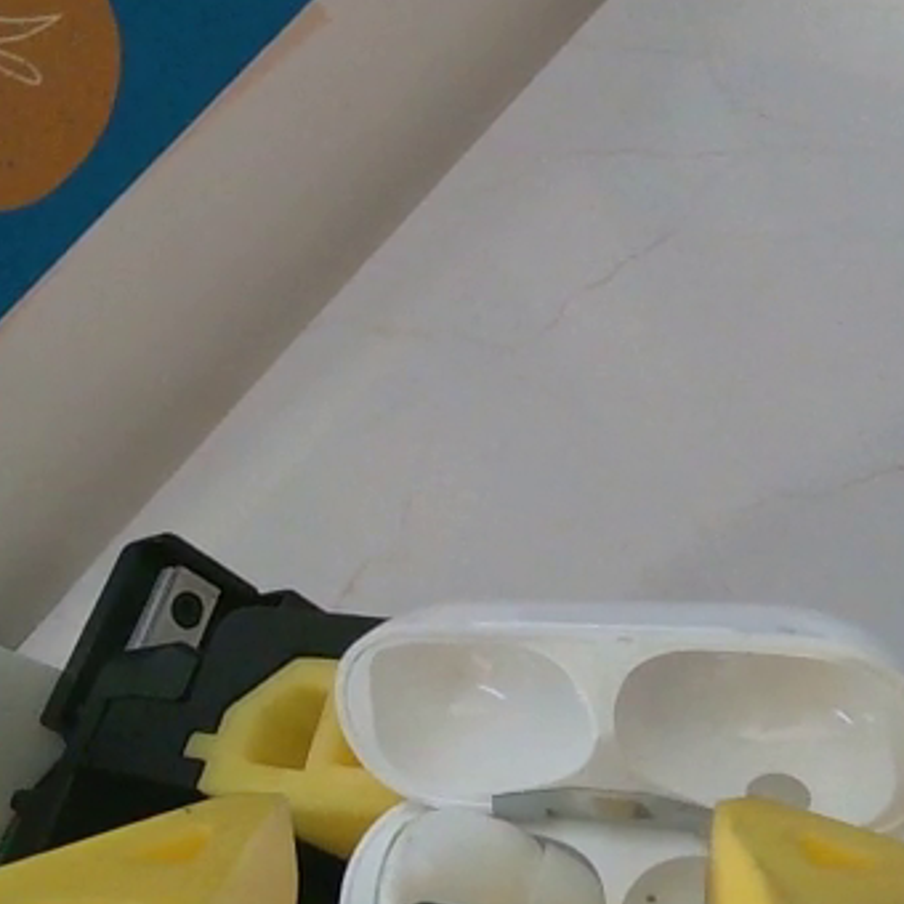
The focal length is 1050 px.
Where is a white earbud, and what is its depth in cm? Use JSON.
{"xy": [477, 894], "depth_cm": 9.7}
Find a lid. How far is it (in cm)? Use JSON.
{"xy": [695, 703], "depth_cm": 9.6}
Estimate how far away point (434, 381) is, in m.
0.613
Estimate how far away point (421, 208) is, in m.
0.721
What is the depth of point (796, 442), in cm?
47.3
